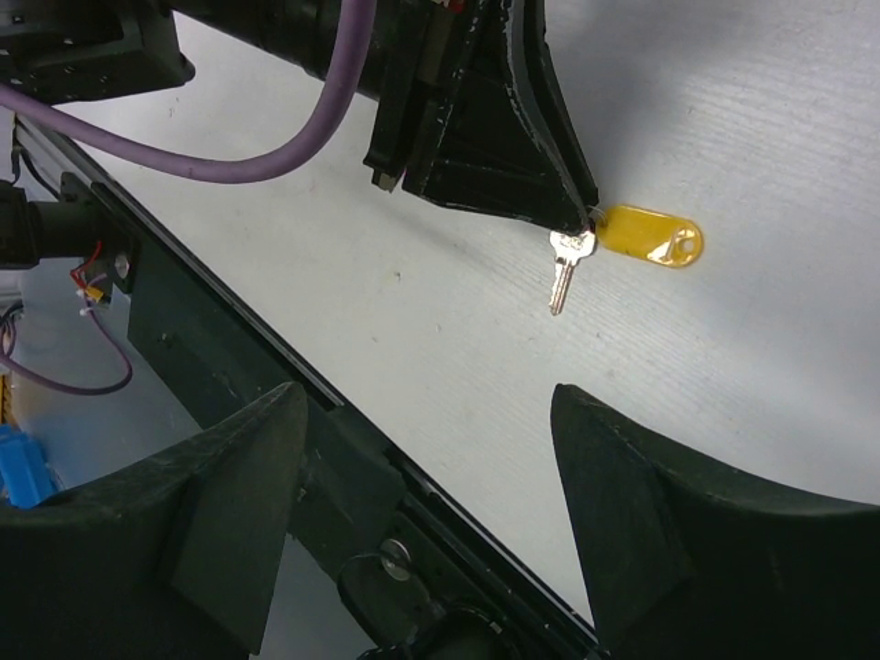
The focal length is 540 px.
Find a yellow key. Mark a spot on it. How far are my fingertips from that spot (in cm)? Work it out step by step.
Where the fingertips would meet: at (426, 396), depth: about 14.9 cm
Yellow key: at (652, 237), depth: about 24.8 cm
Ahead = object depth - fingertip depth = 24.8 - 14.9 = 9.9 cm
Right of the fingertips: about 10.2 cm
Down from the fingertips: about -6.0 cm
Straight-line distance = sqrt(ahead^2 + right^2 + down^2) = sqrt(9.9^2 + 10.2^2 + (-6.0)^2) = 15.4 cm
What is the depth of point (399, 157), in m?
0.22
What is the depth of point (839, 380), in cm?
21.3
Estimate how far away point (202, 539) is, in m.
0.08
